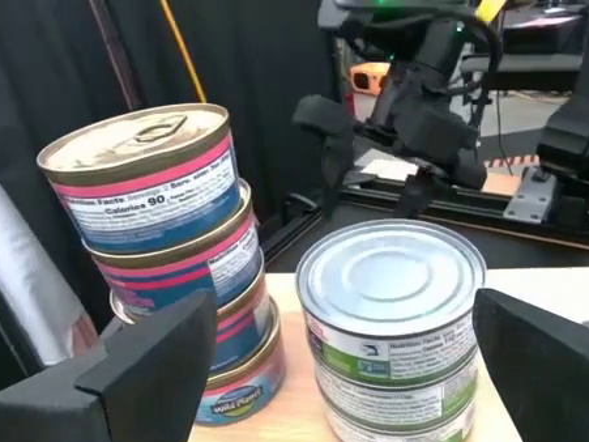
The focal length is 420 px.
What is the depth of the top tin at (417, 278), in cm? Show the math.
Actual size ≈ 8.5 cm
Endpoints: (297, 278), (483, 278)
Size in the image = 483 - 297 = 186 px
Depth = focal length · actual size / size in the image = 420 · 8.5 / 186 = 19.2 cm
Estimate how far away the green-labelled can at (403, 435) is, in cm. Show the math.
Actual size ≈ 6.5 cm
Endpoints: (340, 438), (467, 433)
Size in the image = √((467 - 340)² + (438 - 433)²) = 127 px
Depth = focal length · actual size / size in the image = 420 · 6.5 / 127 = 21.5 cm
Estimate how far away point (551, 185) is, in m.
0.668
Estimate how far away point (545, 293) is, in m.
0.305
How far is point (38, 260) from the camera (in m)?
1.152
